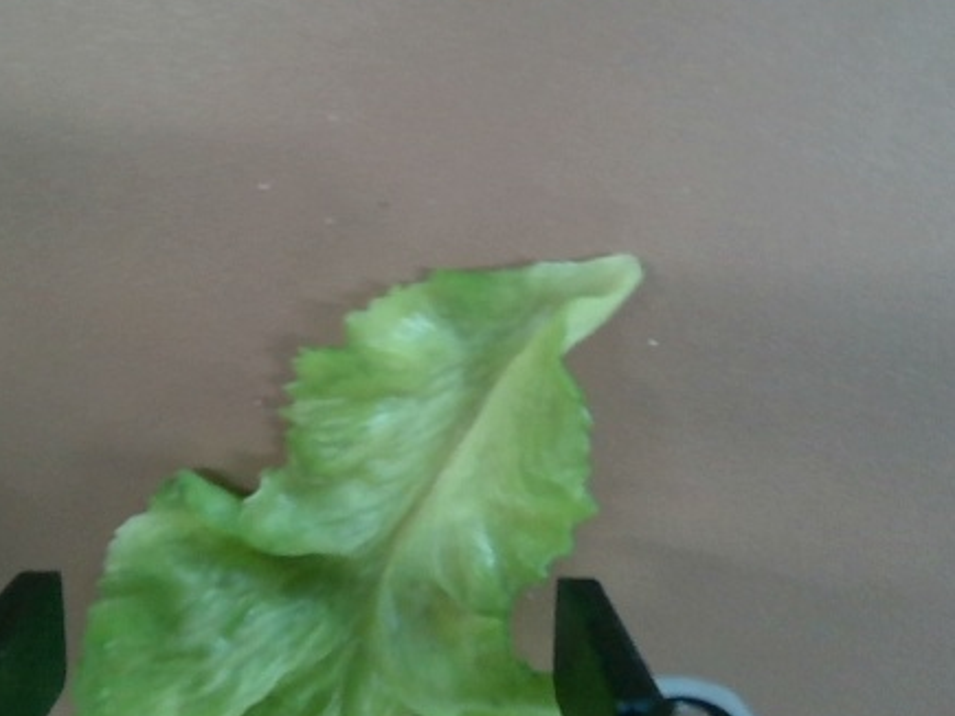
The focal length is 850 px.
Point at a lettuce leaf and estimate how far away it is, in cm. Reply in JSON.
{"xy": [301, 640], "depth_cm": 17.4}
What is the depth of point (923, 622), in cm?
17.2
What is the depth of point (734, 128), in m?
0.159
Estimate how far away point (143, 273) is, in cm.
17.8
